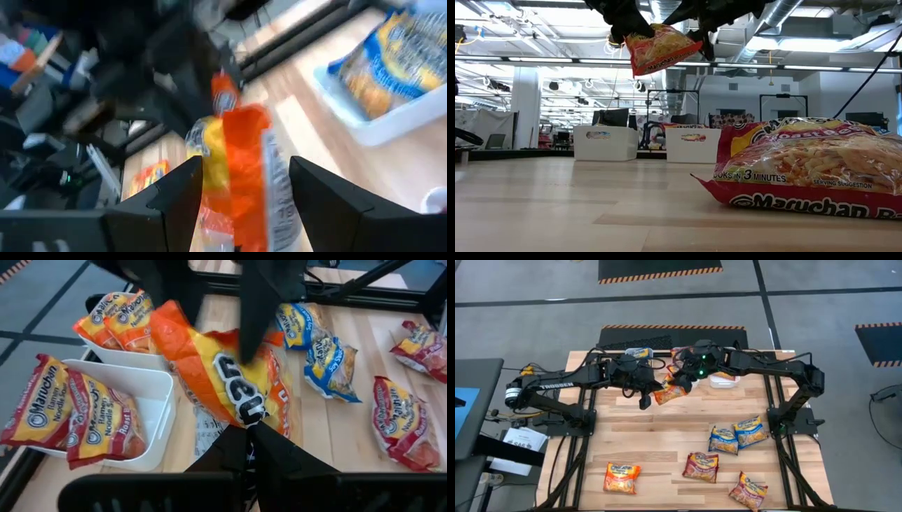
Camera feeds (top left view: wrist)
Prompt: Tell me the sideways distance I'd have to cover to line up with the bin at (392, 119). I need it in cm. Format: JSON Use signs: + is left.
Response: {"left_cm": -19.3}

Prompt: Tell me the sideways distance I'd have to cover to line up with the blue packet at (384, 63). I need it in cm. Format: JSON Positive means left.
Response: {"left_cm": -20.5}

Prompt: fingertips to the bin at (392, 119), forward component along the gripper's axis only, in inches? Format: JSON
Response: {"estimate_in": 6.5}

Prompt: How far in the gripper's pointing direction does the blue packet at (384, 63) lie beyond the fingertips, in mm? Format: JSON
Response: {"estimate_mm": 221}

